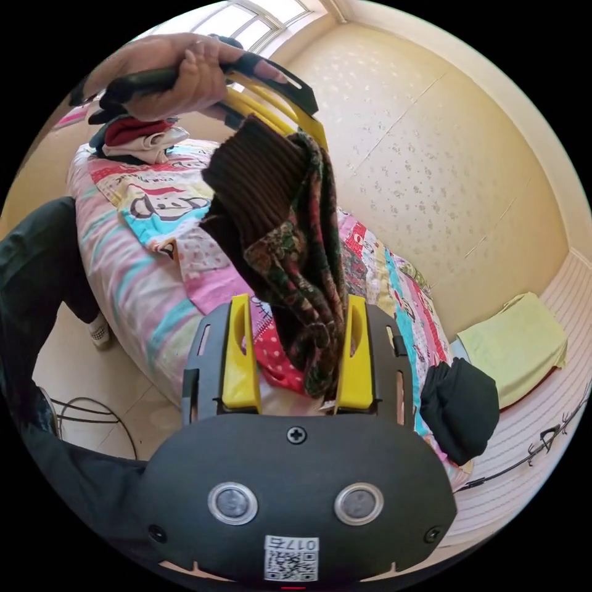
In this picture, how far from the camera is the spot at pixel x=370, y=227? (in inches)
60.3 in
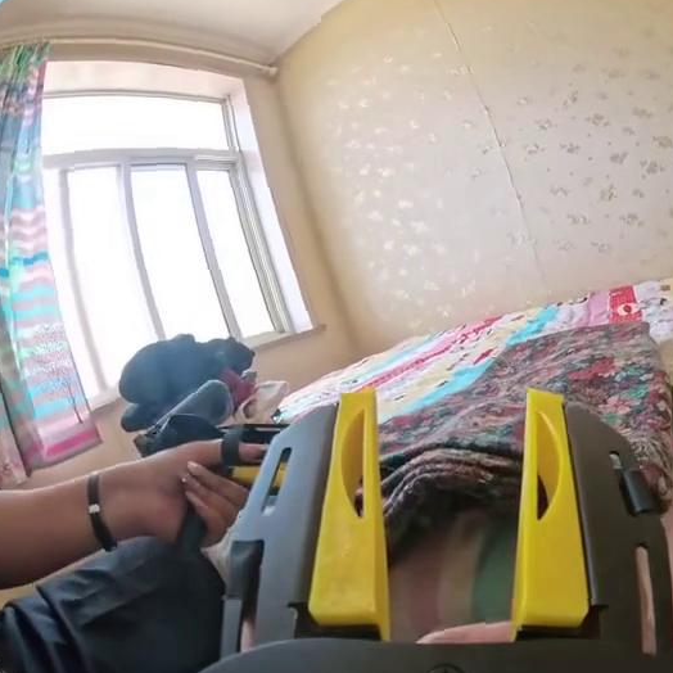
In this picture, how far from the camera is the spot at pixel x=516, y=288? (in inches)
69.9 in
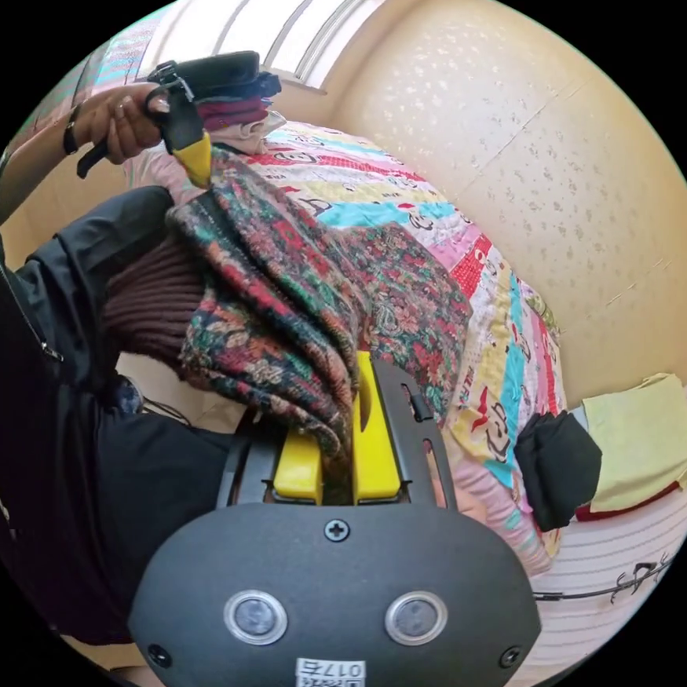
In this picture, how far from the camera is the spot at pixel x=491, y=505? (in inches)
12.9 in
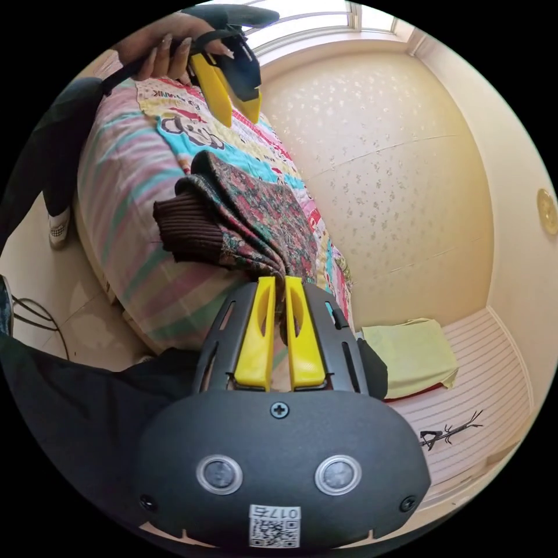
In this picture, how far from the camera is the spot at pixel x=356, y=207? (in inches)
62.1 in
